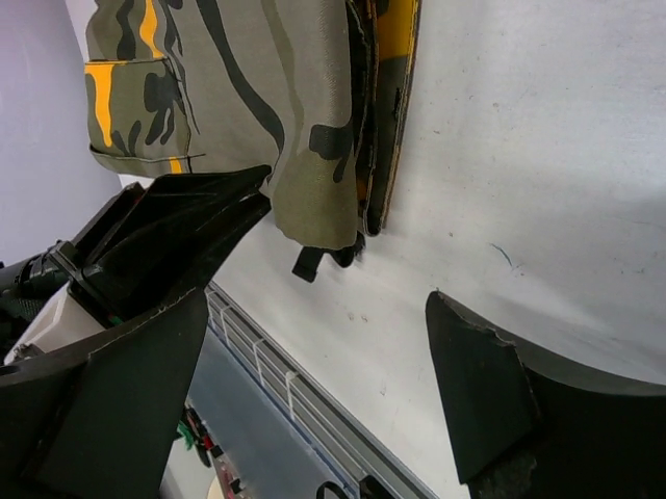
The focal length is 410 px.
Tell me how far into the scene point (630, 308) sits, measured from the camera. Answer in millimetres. 133 mm, roughly.
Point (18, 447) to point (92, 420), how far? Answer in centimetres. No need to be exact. My estimate is 2 cm.
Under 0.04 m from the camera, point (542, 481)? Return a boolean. false
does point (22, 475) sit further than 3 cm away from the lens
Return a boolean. true
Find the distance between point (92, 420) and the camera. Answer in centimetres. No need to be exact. Approximately 8 cm.
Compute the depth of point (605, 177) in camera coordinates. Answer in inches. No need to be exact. I'd estimate 5 in.
